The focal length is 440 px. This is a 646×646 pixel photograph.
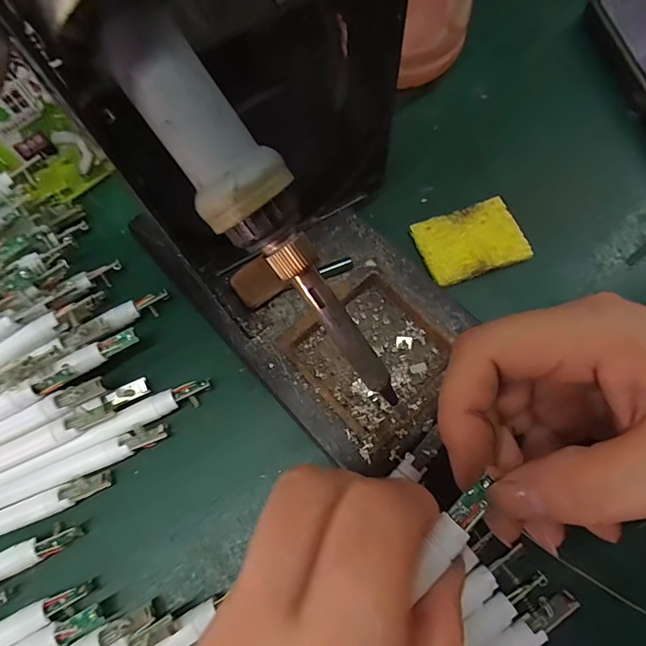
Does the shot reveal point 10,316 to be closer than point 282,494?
No

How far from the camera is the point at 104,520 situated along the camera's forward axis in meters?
0.211

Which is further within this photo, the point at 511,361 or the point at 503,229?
the point at 503,229

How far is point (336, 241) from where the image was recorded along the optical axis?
0.803 feet

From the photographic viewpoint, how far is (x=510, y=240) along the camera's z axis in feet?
0.803

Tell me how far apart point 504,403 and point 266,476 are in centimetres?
11.9

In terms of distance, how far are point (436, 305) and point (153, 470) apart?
0.165 metres

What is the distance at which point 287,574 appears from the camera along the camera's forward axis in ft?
0.339

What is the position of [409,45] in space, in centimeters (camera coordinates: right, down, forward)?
(5.1, -16.3, 26.0)

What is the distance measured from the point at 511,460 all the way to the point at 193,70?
0.506 feet

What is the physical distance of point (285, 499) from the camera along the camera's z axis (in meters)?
0.120

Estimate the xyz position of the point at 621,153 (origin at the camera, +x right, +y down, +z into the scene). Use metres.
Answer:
(0.184, -0.104, 0.272)

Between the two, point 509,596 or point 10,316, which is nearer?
point 509,596

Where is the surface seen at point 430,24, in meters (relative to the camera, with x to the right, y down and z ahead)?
(0.060, -0.167, 0.248)

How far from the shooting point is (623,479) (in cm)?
11.9

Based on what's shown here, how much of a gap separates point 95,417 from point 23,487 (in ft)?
0.156

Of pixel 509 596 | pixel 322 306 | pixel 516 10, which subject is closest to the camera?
pixel 322 306

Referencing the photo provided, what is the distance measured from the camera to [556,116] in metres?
0.294

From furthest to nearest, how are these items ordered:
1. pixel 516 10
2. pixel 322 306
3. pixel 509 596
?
pixel 516 10 > pixel 509 596 > pixel 322 306

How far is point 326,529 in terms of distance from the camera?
0.354 ft

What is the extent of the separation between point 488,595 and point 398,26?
0.231 meters

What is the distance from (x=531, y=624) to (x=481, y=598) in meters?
0.021

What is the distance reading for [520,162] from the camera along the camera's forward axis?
0.314m
